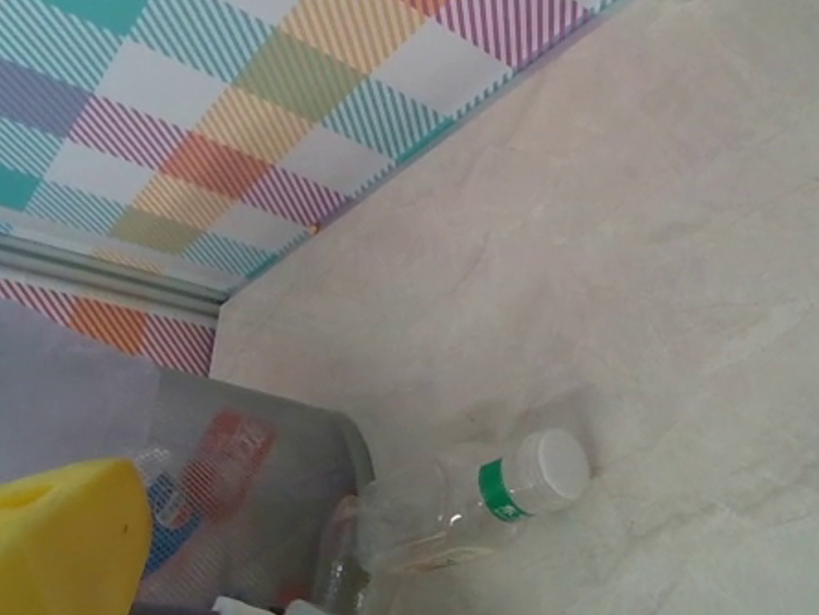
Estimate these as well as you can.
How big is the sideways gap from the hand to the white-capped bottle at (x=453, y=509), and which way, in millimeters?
left: 25 mm
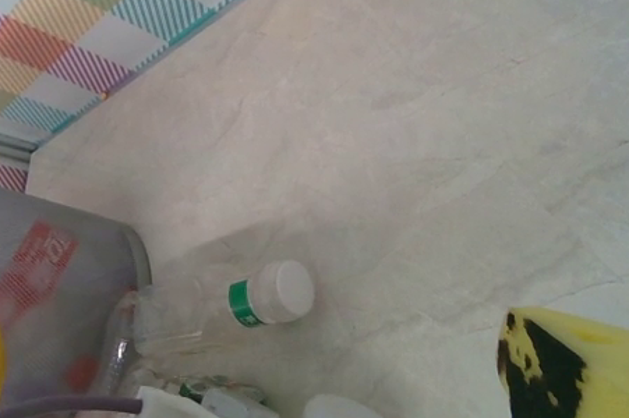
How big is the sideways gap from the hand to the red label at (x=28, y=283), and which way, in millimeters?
left: 186 mm
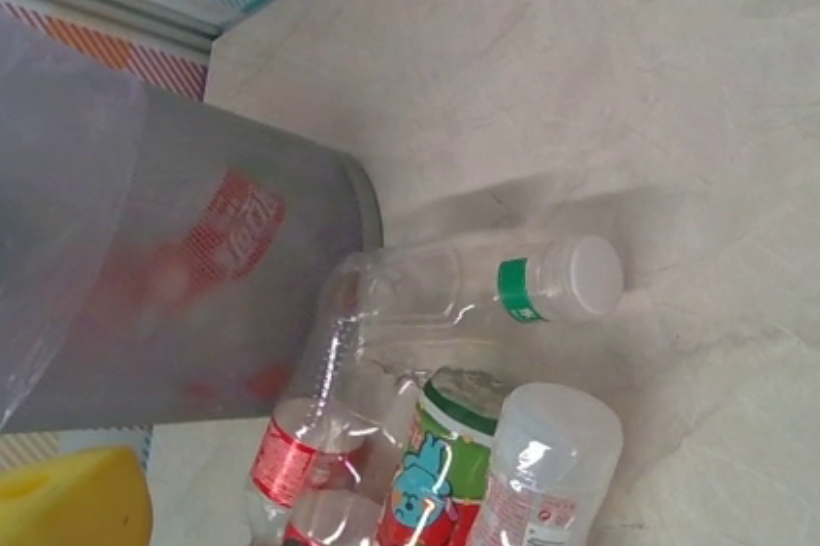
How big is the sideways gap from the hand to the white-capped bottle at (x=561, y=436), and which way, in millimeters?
right: 27 mm
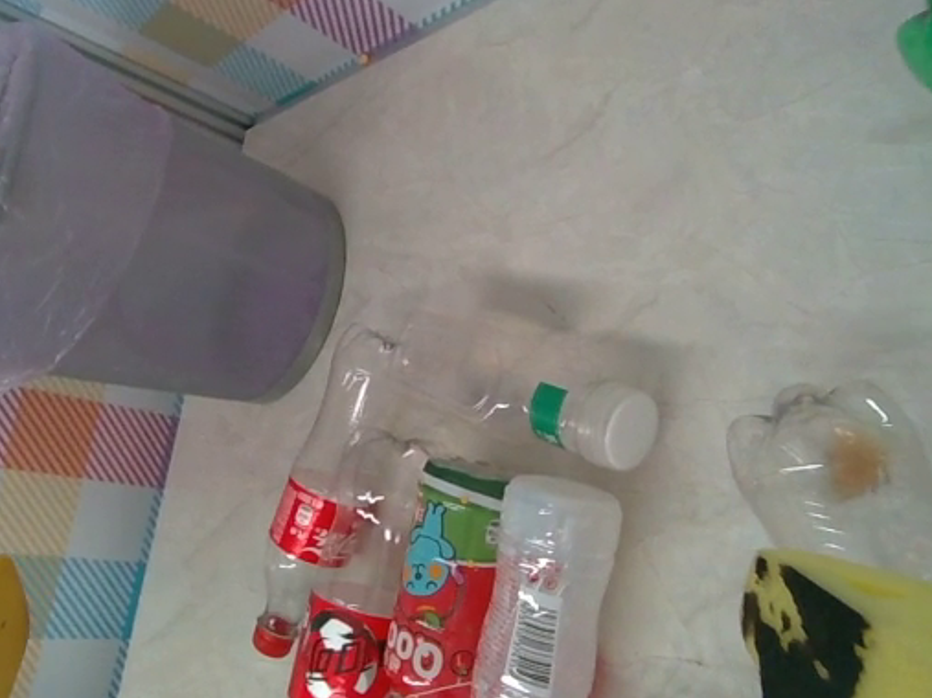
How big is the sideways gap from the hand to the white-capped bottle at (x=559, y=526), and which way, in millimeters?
right: 84 mm
